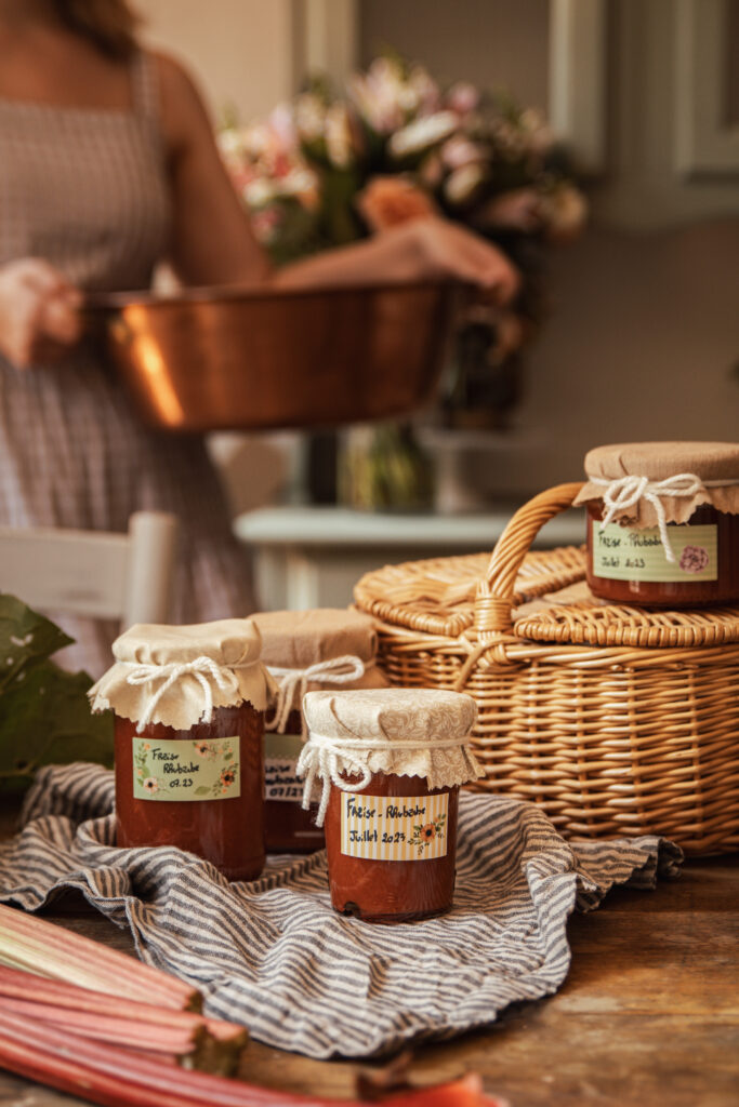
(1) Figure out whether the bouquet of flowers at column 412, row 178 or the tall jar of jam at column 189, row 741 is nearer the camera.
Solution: the tall jar of jam
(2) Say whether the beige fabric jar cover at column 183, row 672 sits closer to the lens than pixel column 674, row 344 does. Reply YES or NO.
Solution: YES
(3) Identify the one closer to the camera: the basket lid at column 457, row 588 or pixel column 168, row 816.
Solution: pixel column 168, row 816
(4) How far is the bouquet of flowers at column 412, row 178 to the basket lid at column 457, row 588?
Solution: 141.5 cm
